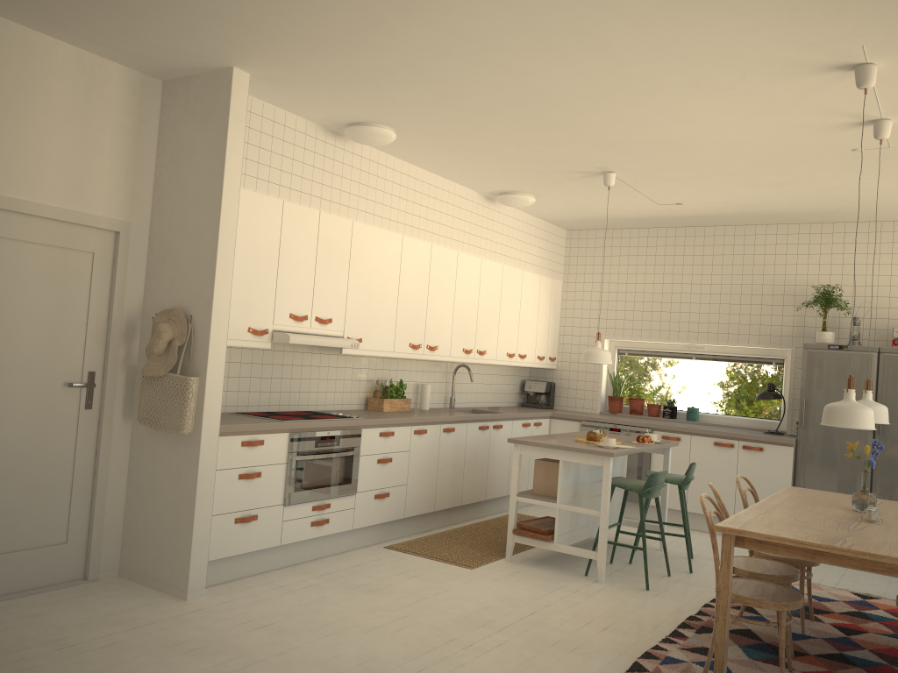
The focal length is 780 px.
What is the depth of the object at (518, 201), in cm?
698.0
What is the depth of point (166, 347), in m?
4.24
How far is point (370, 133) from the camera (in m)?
5.20
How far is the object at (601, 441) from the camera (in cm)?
567.5
